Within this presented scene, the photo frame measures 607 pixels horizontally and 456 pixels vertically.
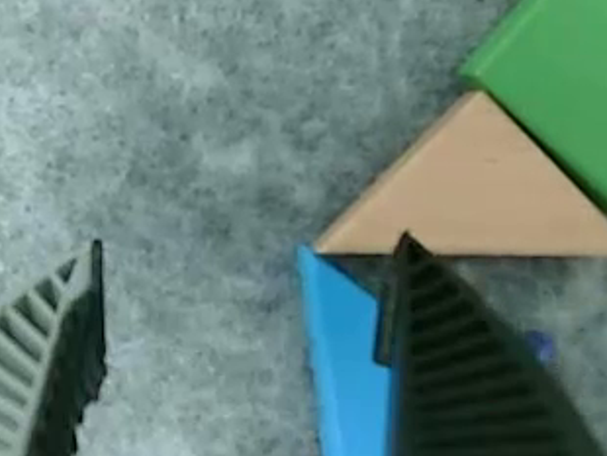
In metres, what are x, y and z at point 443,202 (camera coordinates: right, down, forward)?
(0.020, -0.004, 0.133)

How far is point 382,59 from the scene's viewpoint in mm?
137

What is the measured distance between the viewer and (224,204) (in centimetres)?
13.8

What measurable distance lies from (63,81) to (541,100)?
71mm

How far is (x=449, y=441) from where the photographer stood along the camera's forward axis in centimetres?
9.5

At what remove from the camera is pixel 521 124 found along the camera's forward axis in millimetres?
135

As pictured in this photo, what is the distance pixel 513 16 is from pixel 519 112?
1.4 centimetres

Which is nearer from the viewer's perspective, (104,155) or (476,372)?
(476,372)

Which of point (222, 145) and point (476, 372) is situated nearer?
point (476, 372)

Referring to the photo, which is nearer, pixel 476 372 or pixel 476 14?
pixel 476 372

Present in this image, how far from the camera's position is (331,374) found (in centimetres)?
13.8

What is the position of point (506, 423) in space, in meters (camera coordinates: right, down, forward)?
(0.021, 0.020, 0.097)

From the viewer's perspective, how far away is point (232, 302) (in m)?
0.141

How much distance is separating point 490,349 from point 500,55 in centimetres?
4.6

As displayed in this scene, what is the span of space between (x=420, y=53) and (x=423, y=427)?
6.3 cm

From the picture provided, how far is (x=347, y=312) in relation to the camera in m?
0.137

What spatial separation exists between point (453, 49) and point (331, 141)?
0.023 m

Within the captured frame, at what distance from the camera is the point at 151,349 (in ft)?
0.462

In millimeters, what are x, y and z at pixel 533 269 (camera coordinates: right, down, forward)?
(36, 6, 146)

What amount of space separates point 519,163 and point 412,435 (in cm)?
5.2

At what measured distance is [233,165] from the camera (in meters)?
0.137
